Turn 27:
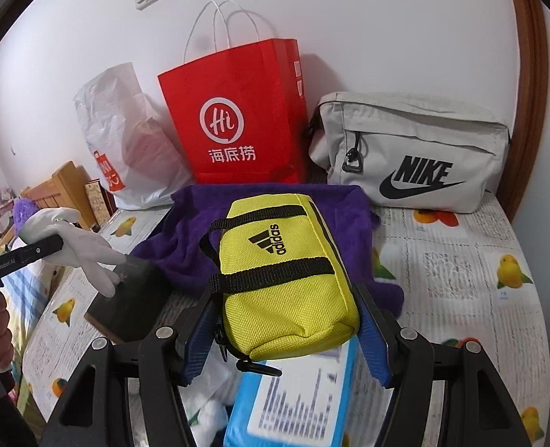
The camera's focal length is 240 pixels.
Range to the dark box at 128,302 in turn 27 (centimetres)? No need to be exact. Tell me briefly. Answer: 24 cm, roughly.
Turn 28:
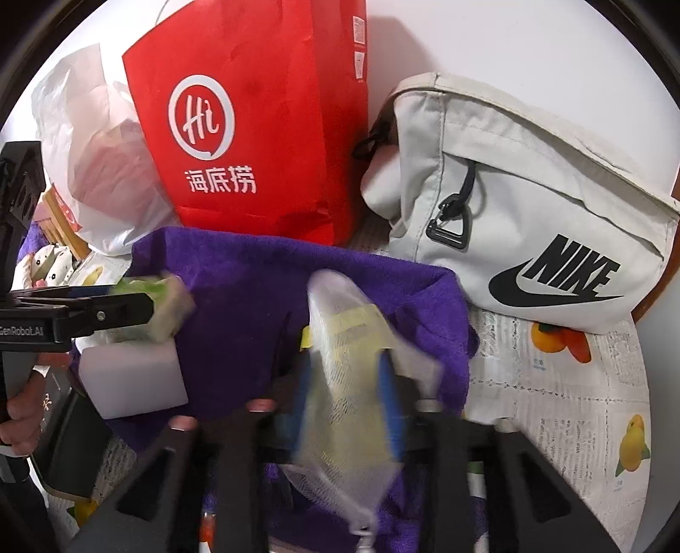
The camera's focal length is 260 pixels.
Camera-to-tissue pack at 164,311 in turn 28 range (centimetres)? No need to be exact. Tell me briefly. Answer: Roughly 15 cm.
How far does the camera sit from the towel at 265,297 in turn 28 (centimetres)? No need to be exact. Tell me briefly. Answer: Close to 23 cm.
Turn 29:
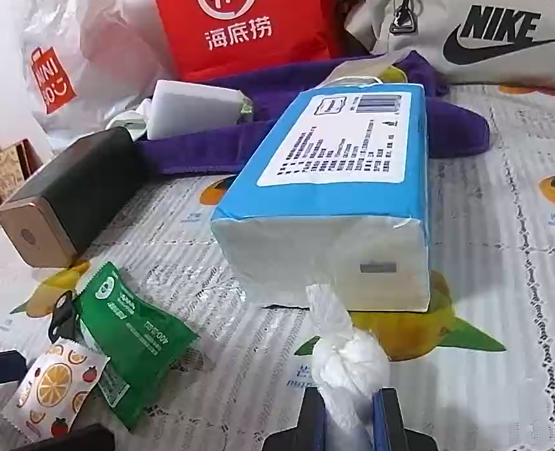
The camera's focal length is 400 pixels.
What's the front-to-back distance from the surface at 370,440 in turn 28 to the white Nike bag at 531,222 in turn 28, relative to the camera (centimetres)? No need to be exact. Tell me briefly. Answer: That's about 3 cm.
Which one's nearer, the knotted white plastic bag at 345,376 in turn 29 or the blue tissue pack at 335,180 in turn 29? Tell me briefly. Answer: The knotted white plastic bag is nearer.
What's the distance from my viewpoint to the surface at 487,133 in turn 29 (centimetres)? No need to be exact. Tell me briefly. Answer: Depth: 27 cm.
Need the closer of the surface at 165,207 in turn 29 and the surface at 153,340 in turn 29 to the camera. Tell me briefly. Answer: The surface at 153,340 in turn 29 is closest.
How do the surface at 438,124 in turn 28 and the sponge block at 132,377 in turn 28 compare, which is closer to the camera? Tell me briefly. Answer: the sponge block at 132,377 in turn 28
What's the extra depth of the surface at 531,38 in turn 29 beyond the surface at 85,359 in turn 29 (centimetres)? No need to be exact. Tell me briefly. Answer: Something like 16 cm.
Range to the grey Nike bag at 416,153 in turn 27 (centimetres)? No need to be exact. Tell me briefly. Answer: Somewhere near 28 cm.
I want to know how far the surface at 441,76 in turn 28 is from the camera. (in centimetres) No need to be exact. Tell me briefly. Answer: Approximately 12 cm.
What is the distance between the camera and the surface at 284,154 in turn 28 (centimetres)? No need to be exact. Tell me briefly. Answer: The depth is 18 cm.
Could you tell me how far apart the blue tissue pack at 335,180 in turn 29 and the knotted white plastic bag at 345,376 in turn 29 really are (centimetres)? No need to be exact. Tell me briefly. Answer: It's about 8 cm.
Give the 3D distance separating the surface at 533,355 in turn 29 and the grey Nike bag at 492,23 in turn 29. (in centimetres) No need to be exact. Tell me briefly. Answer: 39 cm or so.
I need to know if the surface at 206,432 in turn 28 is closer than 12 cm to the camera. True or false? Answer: True.
